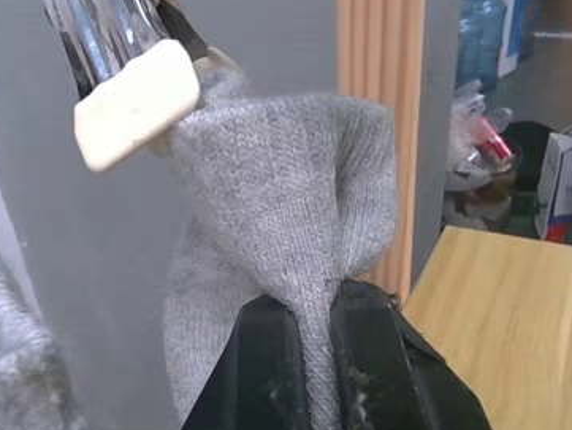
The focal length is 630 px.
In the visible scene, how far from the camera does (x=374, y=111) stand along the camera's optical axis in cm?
10.3

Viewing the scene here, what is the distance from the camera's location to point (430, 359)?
76mm

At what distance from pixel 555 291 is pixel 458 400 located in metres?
0.363

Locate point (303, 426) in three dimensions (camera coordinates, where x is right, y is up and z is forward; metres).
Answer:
(0.002, -0.023, 0.067)

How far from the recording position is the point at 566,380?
0.333 m

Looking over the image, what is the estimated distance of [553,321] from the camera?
1.229 ft

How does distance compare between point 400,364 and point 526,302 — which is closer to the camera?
point 400,364

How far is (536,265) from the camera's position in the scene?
42.4cm

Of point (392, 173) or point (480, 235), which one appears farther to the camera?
point (480, 235)

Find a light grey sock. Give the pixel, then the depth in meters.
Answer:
[293,194], 0.087 meters

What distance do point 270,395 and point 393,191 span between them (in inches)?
1.83

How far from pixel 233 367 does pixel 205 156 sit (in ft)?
0.095

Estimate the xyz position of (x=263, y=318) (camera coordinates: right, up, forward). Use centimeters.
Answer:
(-0.3, -1.4, 8.4)

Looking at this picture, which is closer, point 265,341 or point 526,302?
point 265,341

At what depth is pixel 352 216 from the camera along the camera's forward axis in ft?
0.322

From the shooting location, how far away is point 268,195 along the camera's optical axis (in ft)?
0.283

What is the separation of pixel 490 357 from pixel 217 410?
1.025 ft

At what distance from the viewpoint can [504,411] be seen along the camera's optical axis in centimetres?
31.6
